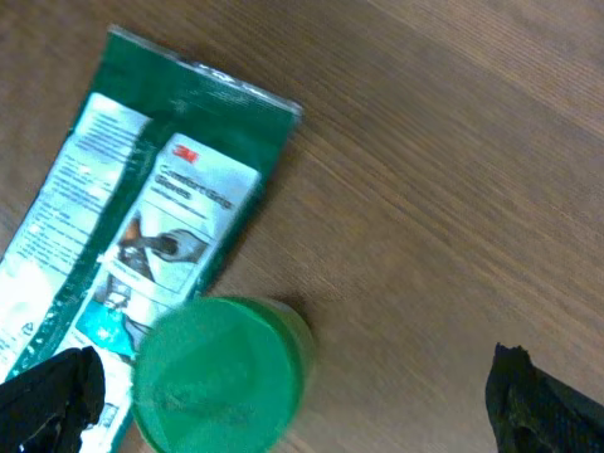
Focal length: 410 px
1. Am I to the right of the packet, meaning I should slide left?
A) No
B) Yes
B)
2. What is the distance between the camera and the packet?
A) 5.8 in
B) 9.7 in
B)
